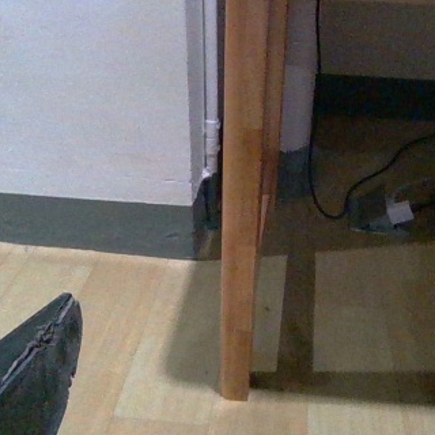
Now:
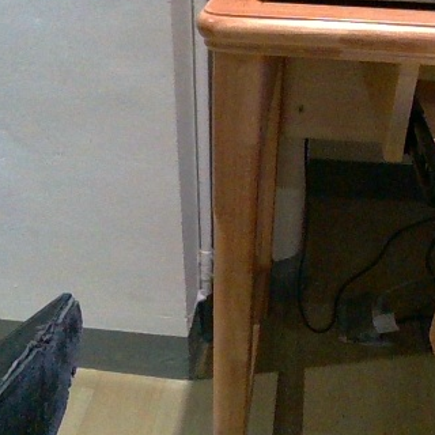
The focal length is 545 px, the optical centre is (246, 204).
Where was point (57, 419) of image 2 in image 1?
on the gripper
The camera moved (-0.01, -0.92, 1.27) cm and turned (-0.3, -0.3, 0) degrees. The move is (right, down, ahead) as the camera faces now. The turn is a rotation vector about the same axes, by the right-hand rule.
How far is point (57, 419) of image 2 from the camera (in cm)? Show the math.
In image 1: it moves with the camera, so can't triangulate
Depth by eye ≈ 9.2 cm
